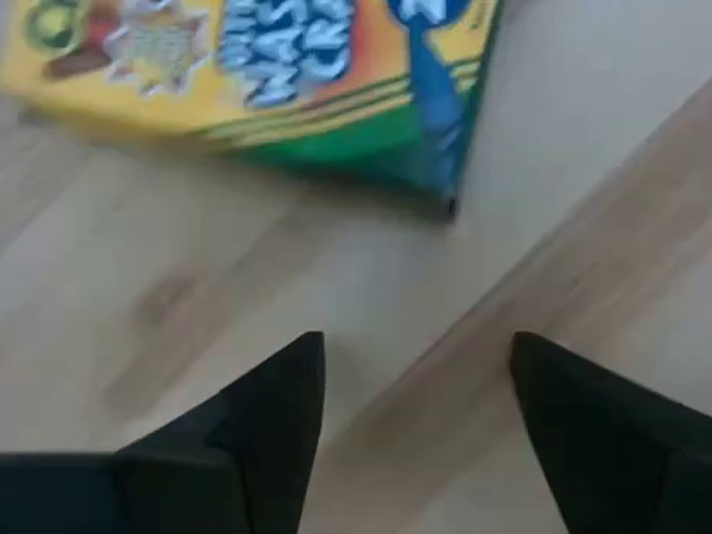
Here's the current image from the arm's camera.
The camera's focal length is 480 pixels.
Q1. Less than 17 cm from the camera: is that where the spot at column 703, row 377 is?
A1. Yes.

